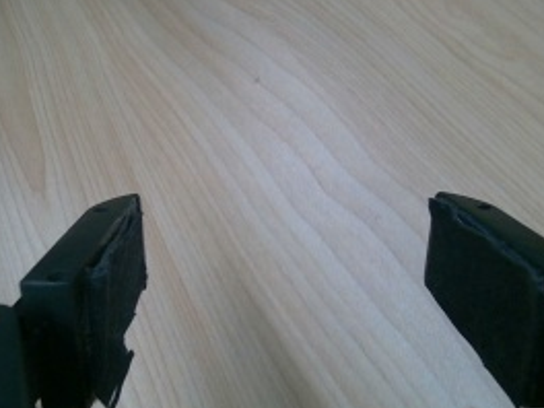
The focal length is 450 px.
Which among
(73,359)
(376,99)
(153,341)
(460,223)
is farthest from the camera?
(376,99)

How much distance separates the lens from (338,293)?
0.561 feet

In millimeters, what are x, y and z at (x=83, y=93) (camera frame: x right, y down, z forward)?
(-93, -55, 215)

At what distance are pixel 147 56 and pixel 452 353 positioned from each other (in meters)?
0.194

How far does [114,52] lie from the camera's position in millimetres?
229

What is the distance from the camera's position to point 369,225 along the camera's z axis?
185 millimetres

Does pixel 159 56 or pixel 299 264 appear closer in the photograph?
pixel 299 264

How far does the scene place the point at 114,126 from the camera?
8.11 inches

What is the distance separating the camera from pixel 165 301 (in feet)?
0.548

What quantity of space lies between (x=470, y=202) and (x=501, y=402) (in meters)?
0.099

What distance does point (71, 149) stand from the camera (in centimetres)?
19.9

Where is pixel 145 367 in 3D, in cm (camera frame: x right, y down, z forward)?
(-4.4, 5.7, 15.5)

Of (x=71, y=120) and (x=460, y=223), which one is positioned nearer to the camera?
(x=460, y=223)

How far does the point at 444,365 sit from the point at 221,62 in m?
0.169

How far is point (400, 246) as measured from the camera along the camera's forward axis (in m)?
0.181

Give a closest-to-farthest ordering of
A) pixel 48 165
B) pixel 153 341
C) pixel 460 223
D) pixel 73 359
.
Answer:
pixel 73 359 < pixel 460 223 < pixel 153 341 < pixel 48 165

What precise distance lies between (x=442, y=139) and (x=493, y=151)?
0.075ft

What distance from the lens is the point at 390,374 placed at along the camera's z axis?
158 millimetres

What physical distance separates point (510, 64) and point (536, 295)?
0.660ft

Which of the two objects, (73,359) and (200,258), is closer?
(73,359)

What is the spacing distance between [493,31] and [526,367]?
0.730 feet

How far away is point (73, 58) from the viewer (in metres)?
0.227

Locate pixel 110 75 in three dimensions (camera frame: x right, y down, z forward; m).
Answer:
(-0.082, -0.066, 0.222)
